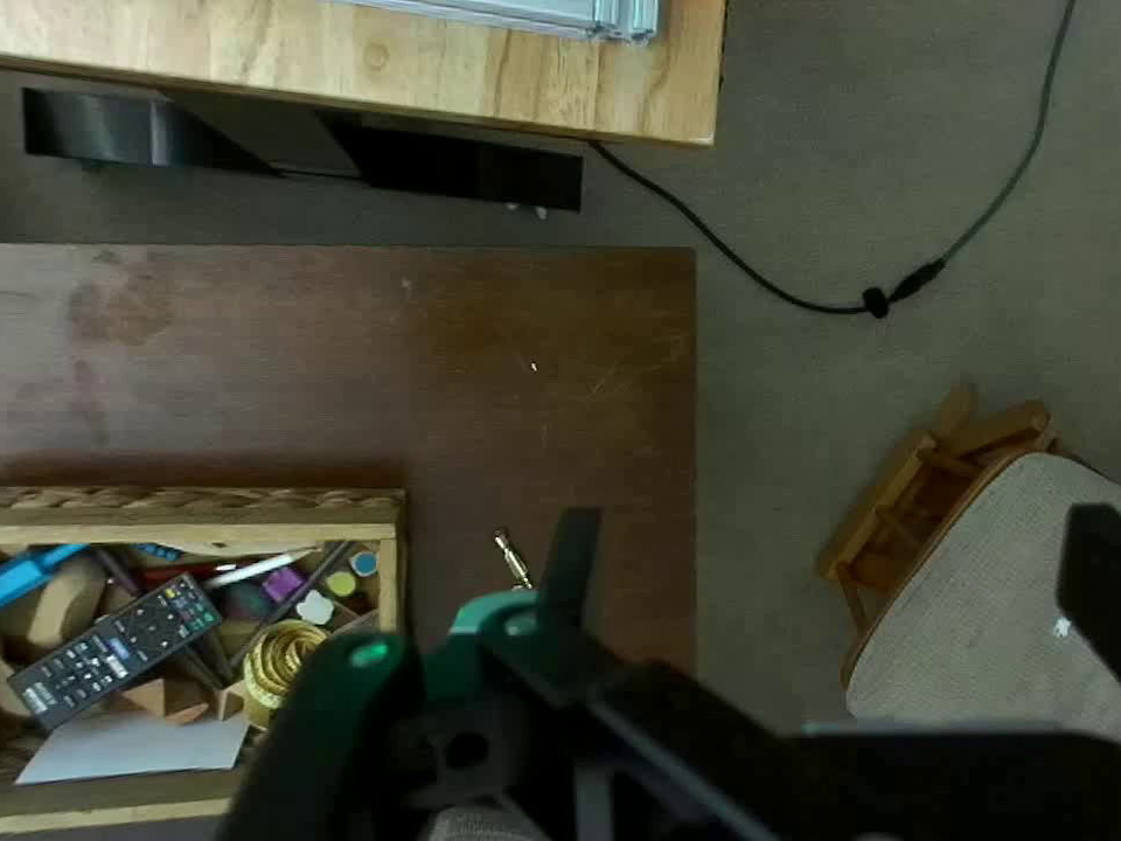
the black remote at (116, 648) grasp width (centimeters): 5.1
the black remote at (116, 648) camera distance (centimeters): 62.2
the light wood workbench at (447, 71) z-depth (centimeters): 45.0
